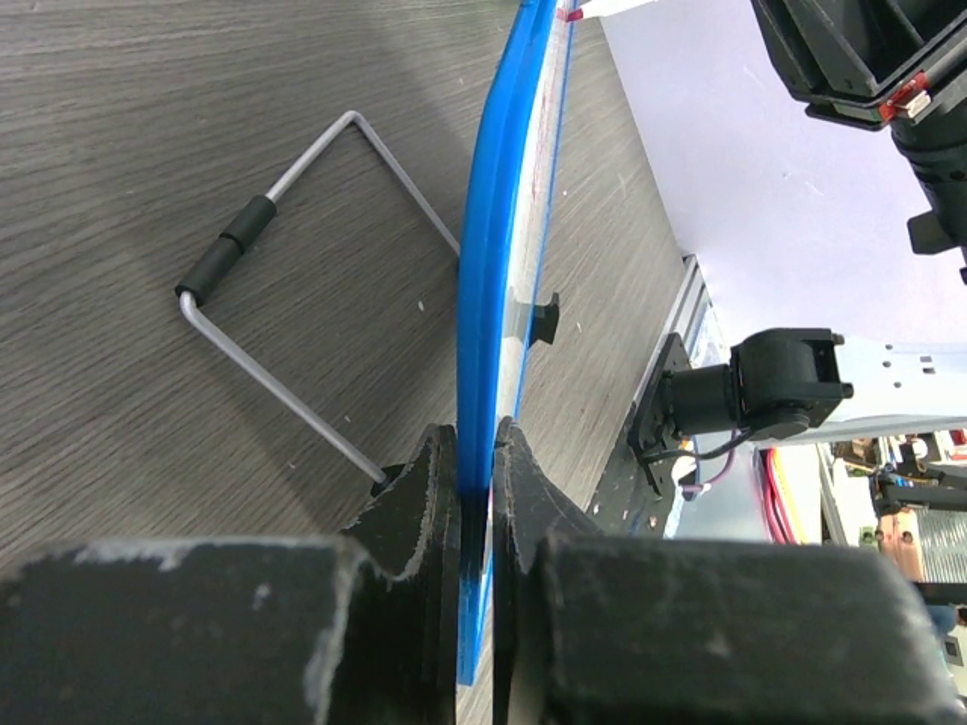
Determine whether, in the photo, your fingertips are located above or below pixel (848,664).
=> In the photo, the fingertips are above pixel (848,664).
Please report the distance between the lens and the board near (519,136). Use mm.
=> The camera is 94 mm from the board near (519,136).
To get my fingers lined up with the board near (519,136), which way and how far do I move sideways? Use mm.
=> Probably 9 mm right.
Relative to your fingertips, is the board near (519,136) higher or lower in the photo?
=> The board near (519,136) is higher in the photo.
